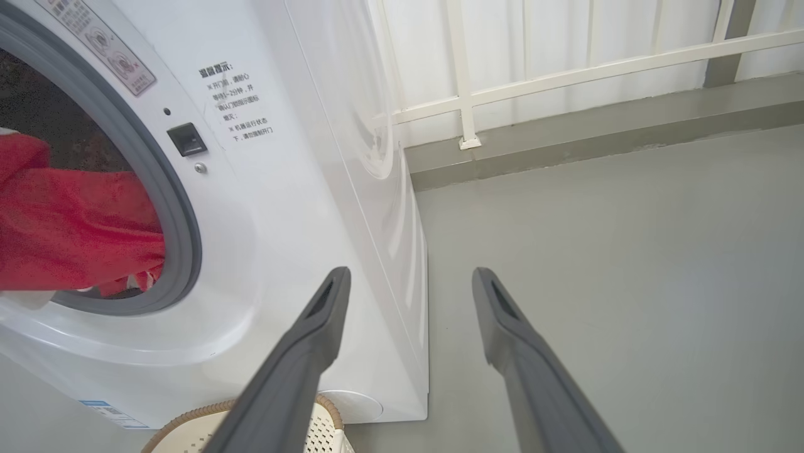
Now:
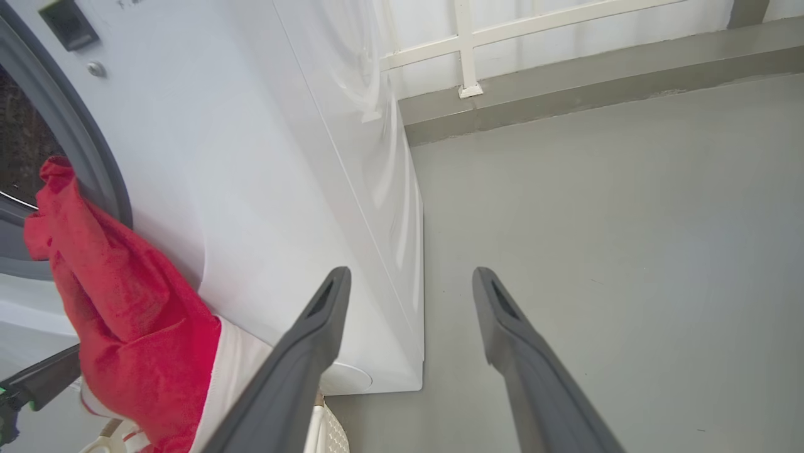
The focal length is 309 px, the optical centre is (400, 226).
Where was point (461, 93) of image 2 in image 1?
[461, 145]
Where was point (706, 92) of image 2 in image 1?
[684, 145]
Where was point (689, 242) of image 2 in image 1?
[666, 286]
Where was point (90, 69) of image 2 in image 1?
[196, 168]
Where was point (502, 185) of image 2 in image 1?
[499, 230]
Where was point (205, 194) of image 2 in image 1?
[268, 253]
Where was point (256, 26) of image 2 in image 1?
[319, 147]
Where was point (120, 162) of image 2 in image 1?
[203, 227]
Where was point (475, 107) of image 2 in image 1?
[474, 158]
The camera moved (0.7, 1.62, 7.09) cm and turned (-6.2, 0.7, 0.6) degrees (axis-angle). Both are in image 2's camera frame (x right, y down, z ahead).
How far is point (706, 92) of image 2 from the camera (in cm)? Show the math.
Match in image 1: (684, 145)
Lens distortion: too large to triangulate
Depth: about 74.3 cm
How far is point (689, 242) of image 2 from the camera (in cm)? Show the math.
Match in image 1: (666, 286)
Lens distortion: too large to triangulate
Depth: about 46.8 cm
